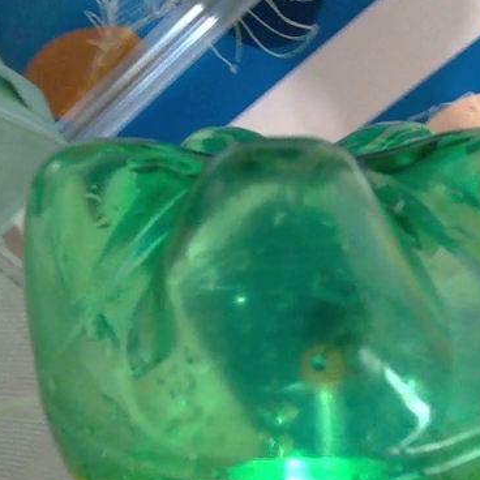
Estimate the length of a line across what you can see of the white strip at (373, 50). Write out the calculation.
Physical span ≈ 10.9 cm
Opposite edges: (351, 22), (405, 92)
Apparent span = √((405 - 351)² + (92 - 22)²) = 88 px
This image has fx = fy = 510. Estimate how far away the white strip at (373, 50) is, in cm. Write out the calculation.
Depth = focal length × physical span / apparent span = 510 × 10.9 / 88 = 63.2 cm
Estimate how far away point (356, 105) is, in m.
0.630
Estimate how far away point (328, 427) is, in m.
0.062
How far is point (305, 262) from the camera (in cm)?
6.5
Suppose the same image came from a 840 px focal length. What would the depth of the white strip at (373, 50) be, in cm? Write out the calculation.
Depth = focal length × physical span / apparent span = 840 × 10.9 / 88 = 104.0 cm
